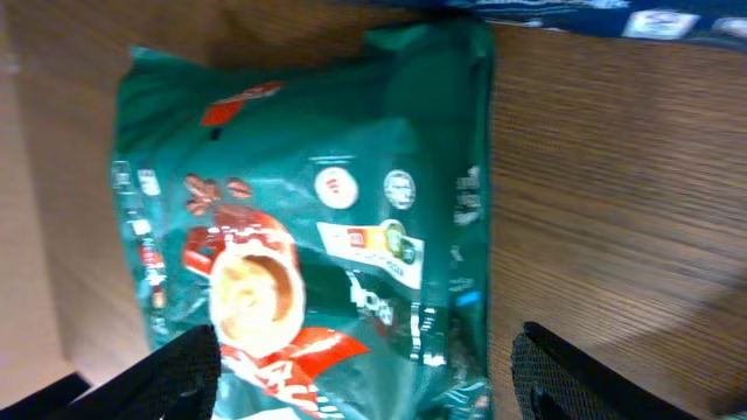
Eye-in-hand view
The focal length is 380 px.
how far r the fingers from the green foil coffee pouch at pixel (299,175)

2.6 inches

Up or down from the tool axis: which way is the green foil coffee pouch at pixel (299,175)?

up

